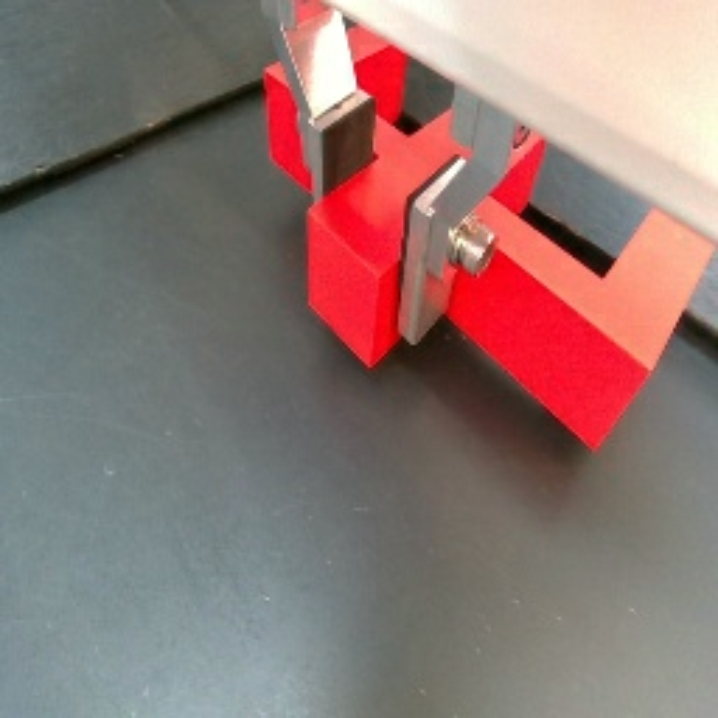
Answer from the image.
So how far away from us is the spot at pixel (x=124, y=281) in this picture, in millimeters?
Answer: 176 mm
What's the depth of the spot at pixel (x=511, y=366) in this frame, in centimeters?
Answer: 14.8 cm
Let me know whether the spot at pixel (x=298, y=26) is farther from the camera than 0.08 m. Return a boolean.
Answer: true
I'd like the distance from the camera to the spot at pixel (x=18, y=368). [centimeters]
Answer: 15.3 cm
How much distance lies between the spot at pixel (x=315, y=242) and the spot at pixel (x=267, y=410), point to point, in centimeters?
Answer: 4.5 cm
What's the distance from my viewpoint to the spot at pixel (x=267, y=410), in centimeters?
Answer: 14.7 cm
